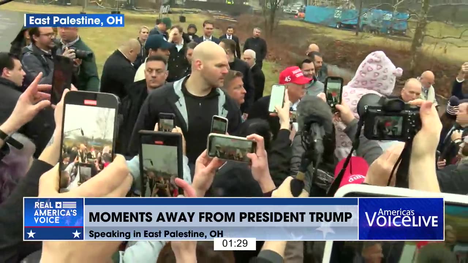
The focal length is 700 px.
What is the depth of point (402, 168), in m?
1.716
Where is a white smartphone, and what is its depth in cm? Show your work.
Pixel: (230, 147)
Edges: (207, 144), (254, 151)
Size in the image = √((254 − 207)² + (151 − 144)²) = 48 px
Actual size ≈ 12.5 cm
Distance = focal length × actual size ÷ size in the image = 700 × 12.5 ÷ 48 = 182.3 cm
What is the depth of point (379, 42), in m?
2.508
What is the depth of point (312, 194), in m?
1.800
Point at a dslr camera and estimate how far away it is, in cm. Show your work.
Pixel: (388, 118)
Edges: (357, 109), (420, 128)
Size in the image = √((420 − 357)² + (128 − 109)²) = 66 px
Actual size ≈ 16.1 cm
Distance = focal length × actual size ÷ size in the image = 700 × 16.1 ÷ 66 = 170.8 cm
